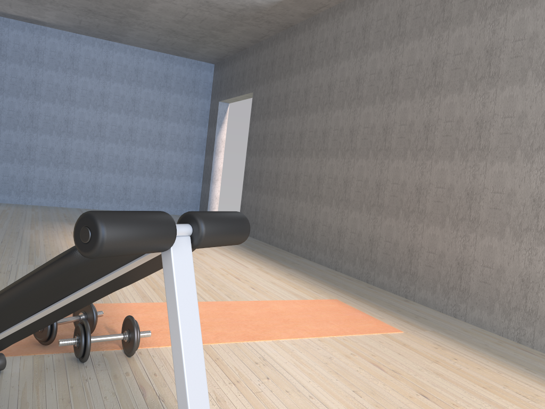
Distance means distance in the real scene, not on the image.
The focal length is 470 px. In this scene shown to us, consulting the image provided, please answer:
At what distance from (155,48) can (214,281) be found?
5.47 m

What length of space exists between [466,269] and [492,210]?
0.45 m

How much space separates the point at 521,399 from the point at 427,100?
7.83ft

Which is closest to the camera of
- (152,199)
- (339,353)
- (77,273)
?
(77,273)

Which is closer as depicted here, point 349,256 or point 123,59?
point 349,256

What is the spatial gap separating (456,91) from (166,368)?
2820 mm

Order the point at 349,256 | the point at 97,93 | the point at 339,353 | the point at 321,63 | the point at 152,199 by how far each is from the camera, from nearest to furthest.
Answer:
the point at 339,353 < the point at 349,256 < the point at 321,63 < the point at 97,93 < the point at 152,199

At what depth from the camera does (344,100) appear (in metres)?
4.80

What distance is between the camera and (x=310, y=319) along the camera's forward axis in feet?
9.58

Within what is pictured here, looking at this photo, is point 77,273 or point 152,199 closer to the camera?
point 77,273

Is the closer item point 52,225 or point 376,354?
point 376,354

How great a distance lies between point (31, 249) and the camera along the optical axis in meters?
4.06

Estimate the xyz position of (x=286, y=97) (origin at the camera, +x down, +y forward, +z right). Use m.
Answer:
(-1.35, 5.92, 0.18)

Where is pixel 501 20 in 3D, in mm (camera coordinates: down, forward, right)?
(-1251, 3211, 1555)

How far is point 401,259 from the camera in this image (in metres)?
3.89

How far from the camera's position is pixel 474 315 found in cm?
322

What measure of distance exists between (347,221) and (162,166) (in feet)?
15.2

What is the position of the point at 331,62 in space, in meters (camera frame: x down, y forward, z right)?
(-1.52, 5.06, 0.63)

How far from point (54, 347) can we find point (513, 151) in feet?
9.40

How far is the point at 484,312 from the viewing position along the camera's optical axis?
315cm

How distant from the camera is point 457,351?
8.64 ft

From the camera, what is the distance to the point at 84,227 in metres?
0.80

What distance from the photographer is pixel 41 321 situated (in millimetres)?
1356
